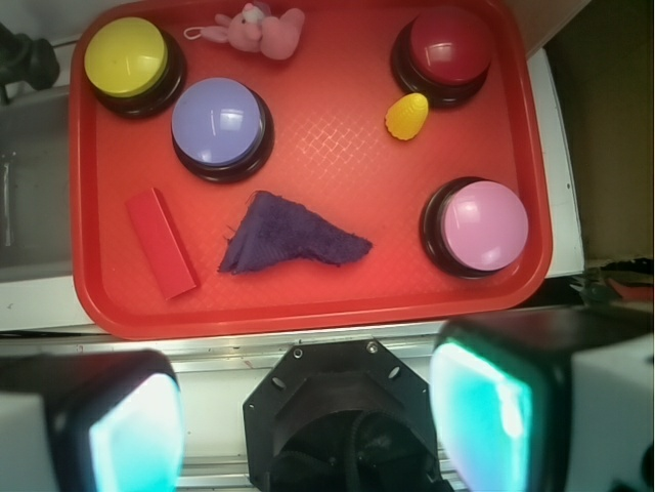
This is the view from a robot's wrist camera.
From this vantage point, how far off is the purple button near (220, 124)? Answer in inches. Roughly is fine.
Roughly 10 in.
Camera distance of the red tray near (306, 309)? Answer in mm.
That's 287 mm.
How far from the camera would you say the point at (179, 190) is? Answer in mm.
That's 296 mm.
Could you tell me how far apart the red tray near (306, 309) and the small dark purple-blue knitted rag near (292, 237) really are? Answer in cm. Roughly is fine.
Just about 6 cm.
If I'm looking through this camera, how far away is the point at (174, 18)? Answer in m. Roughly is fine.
Close to 0.29 m.
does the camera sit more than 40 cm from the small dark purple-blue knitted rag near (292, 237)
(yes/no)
no
